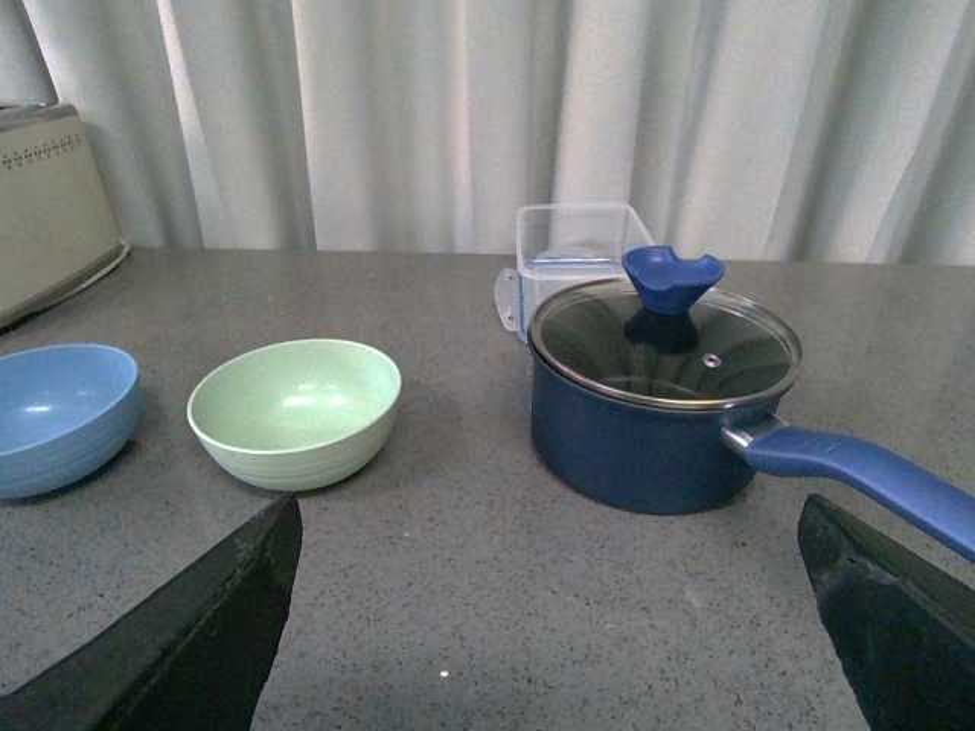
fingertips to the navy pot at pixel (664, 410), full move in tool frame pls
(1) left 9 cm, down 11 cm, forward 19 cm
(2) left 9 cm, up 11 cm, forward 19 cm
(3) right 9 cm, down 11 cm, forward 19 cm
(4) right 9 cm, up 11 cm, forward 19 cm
3
